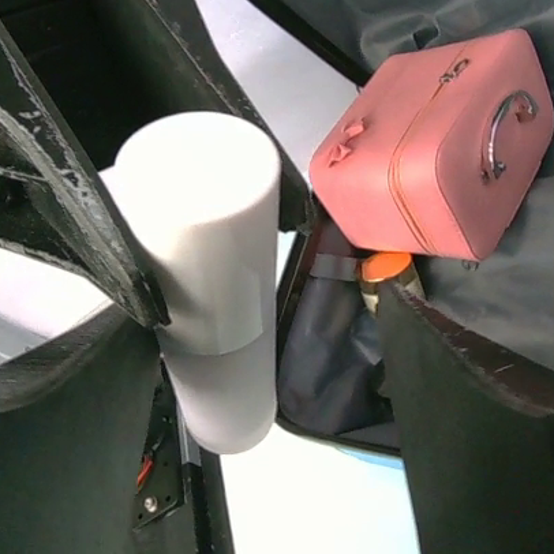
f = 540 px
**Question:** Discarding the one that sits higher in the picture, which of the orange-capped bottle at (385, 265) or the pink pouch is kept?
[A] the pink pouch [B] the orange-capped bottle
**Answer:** B

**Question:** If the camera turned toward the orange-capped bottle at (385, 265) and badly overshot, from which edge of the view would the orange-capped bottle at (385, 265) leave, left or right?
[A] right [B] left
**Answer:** B

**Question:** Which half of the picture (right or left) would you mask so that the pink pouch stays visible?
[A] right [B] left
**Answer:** B

